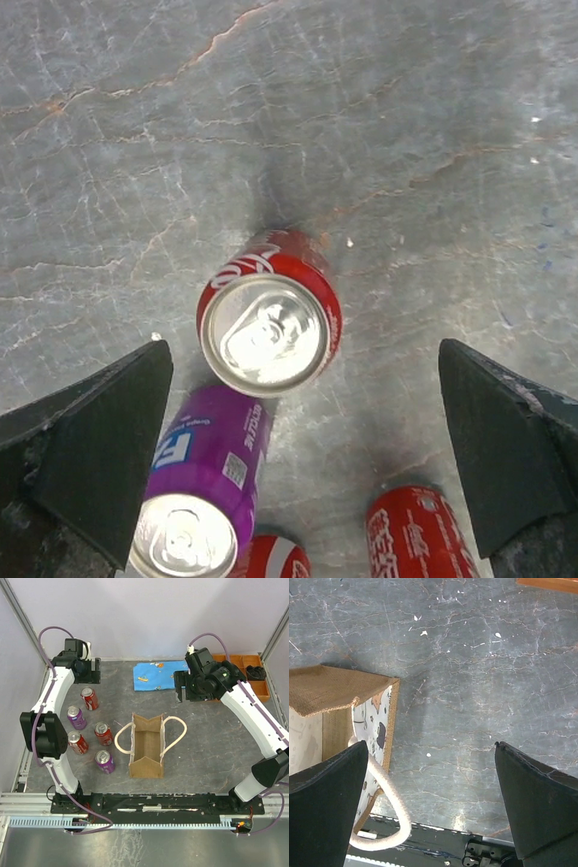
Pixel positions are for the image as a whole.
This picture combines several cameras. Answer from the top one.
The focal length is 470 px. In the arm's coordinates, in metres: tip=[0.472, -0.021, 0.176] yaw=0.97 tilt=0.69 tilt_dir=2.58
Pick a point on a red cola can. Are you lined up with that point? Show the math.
Red cola can: pixel (268, 316)
Going straight down, the gripper lands at: (305, 314)
Error right in the picture ≈ -0.014 m
Error up in the picture ≈ 0.000 m
Picture right, in the arm's axes = (cos(yaw), sin(yaw)) = (cos(0.97), sin(0.97)) = (0.565, 0.825)
Picture up, in the arm's axes = (-sin(yaw), cos(yaw)) = (-0.825, 0.565)
Move = error right × picture right + error up × picture up = -0.014 × (0.565, 0.825) + 0.000 × (-0.825, 0.565) = (-0.008, -0.012) m
Target = tip + move = (0.472, -0.021) + (-0.008, -0.012) = (0.464, -0.033) m
Distance to move = √((-0.008)² + (-0.012)²) = 0.014 m
Lined up (within 0.02 m)? 0.014 < 0.02, so yes
